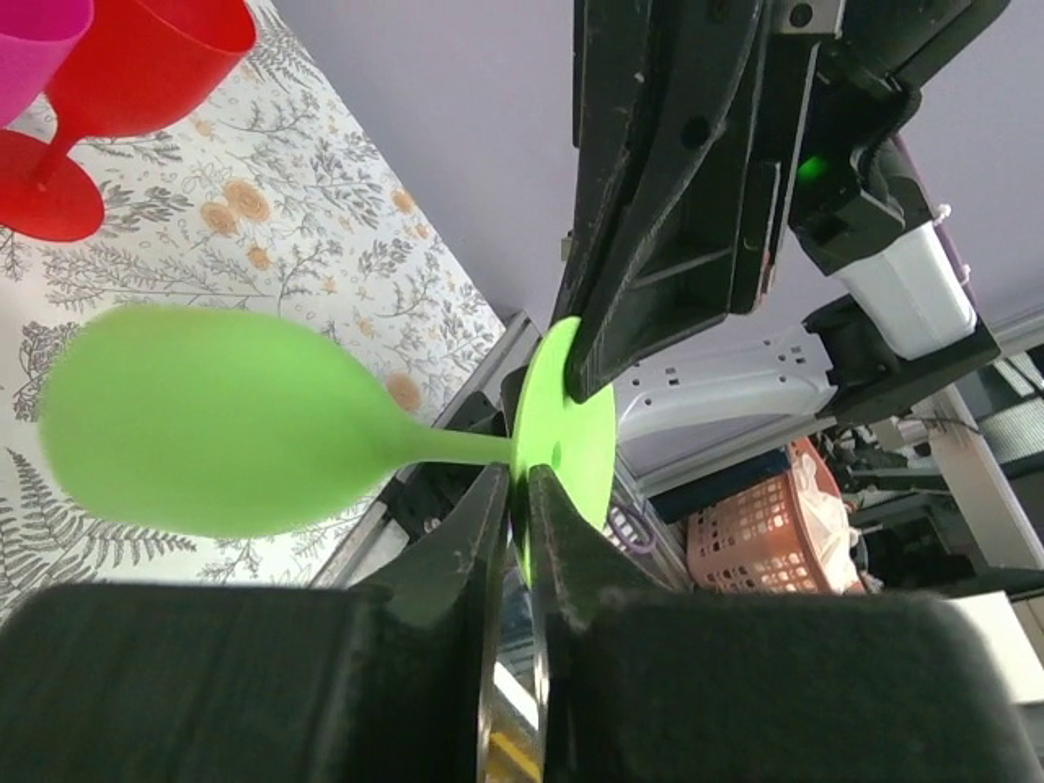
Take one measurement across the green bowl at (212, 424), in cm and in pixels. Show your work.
Real size ≈ 15.9 cm
Opposite edges: (39, 418), (615, 433)
Size in pixels = √((615 - 39)² + (433 - 418)²) = 576 px
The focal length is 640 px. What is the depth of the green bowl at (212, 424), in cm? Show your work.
Distance from the camera = focal length × real size / size in pixels = 640 × 15.9 / 576 = 17.7 cm
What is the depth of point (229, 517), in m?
0.170
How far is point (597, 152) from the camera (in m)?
0.182
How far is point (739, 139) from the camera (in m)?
0.187
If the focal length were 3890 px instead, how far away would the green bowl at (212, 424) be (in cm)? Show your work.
Distance from the camera = focal length × real size / size in pixels = 3890 × 15.9 / 576 = 107.4 cm
